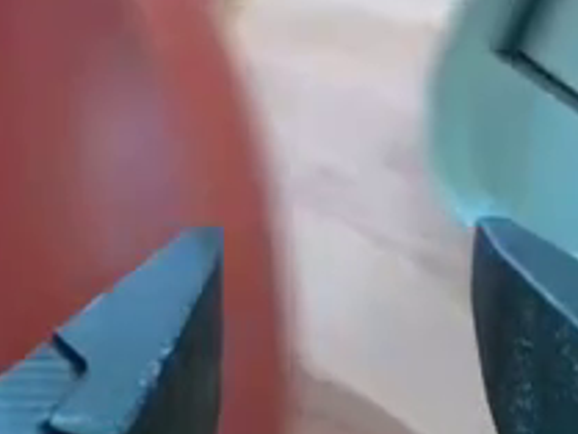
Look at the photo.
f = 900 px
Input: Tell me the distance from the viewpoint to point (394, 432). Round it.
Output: 16 inches
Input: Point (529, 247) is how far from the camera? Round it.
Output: 4 inches
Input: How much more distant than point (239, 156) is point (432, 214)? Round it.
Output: 11 inches
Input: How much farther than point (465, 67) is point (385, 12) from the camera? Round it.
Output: 3 inches
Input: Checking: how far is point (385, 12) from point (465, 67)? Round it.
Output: 3 inches
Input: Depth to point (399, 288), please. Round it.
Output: 17 inches
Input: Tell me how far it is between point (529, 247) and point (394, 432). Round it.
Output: 13 inches
